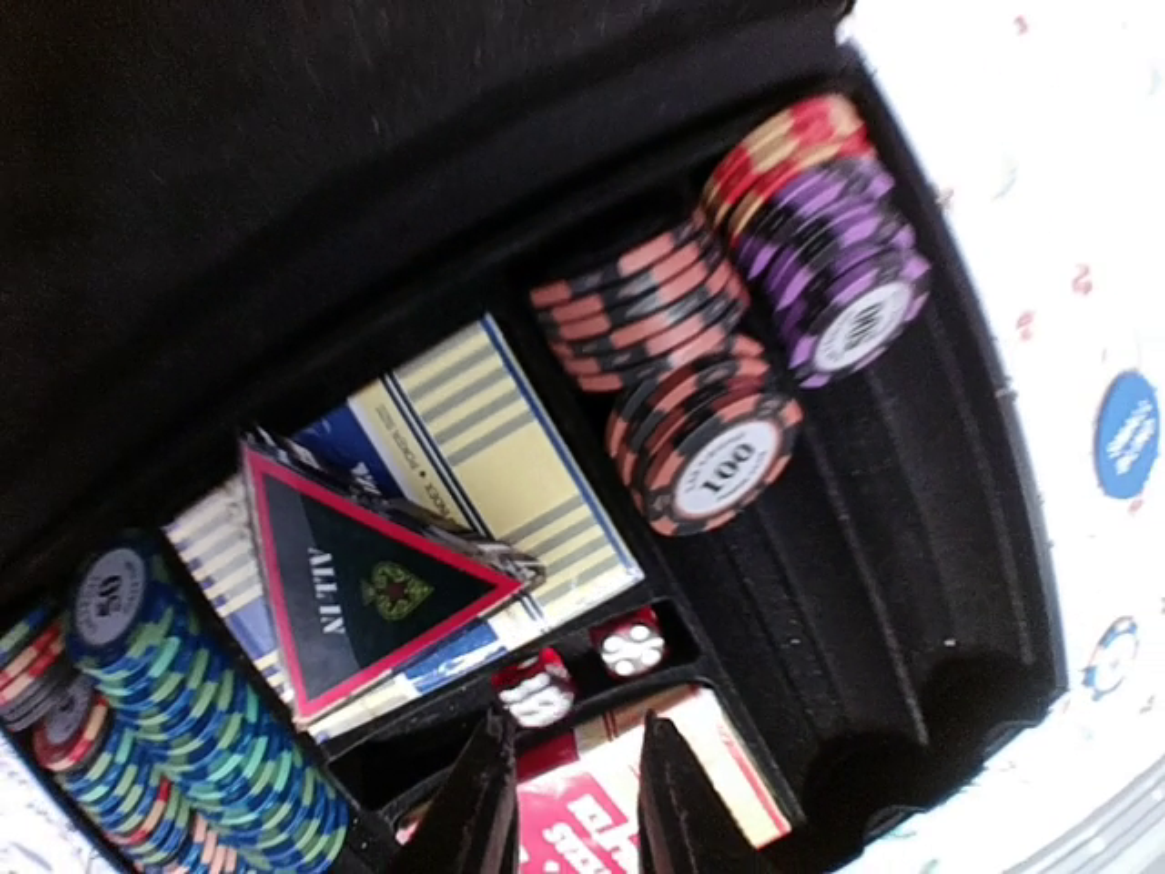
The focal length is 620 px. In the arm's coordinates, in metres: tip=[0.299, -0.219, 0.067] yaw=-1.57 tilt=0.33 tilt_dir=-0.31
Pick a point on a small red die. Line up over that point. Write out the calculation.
Small red die: at (628, 641)
Spot straight below the gripper: (559, 632)
Error right in the picture ~ 0.016 m
Error up in the picture ~ -0.003 m
Picture right, in the arm's axes = (cos(yaw), sin(yaw)) = (cos(-1.57), sin(-1.57)) = (0.001, -1.000)
Picture up, in the arm's axes = (-sin(yaw), cos(yaw)) = (1.000, 0.001)
Move = error right * picture right + error up * picture up = 0.016 * (0.001, -1.000) + (-0.003) * (1.000, 0.001) = (-0.003, -0.016) m
Target = tip + move = (0.299, -0.219) + (-0.003, -0.016) = (0.296, -0.235) m
Distance to move = sqrt((-0.003)**2 + (-0.016)**2) = 0.016 m
Lined up before the move (within 0.02 m)? 0.016 < 0.02, so yes
